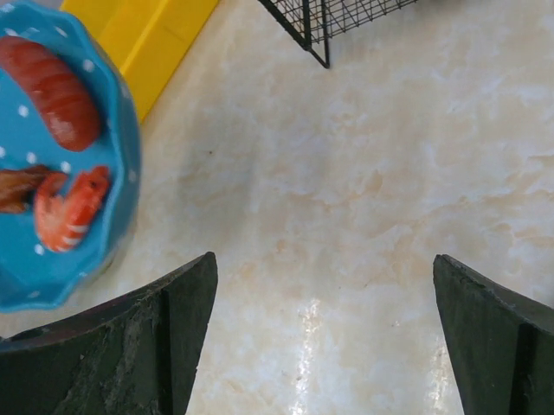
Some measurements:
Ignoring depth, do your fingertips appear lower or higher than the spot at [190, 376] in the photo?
higher

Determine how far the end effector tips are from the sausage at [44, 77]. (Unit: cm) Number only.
19.8

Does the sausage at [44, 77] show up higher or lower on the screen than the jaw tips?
higher

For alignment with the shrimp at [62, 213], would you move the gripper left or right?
left

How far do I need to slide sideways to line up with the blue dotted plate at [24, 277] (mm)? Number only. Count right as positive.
-209

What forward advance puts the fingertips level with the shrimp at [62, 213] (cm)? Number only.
6.3

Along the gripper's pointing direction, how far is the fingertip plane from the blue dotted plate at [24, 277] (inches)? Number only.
1.9

